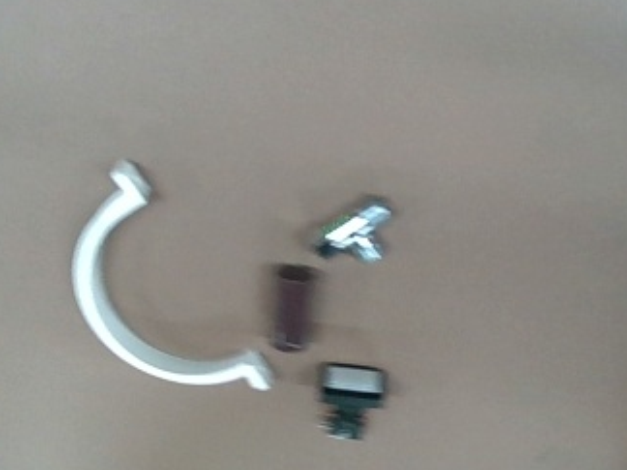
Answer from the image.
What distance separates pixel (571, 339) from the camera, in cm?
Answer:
57.9 centimeters
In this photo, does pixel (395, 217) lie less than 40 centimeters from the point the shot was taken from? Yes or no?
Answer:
no
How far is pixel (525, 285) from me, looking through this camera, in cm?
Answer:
56.4 centimeters
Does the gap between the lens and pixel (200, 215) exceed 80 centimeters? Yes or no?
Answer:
no
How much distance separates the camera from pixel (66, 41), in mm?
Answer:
519 millimeters
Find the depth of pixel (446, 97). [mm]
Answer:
517 millimeters
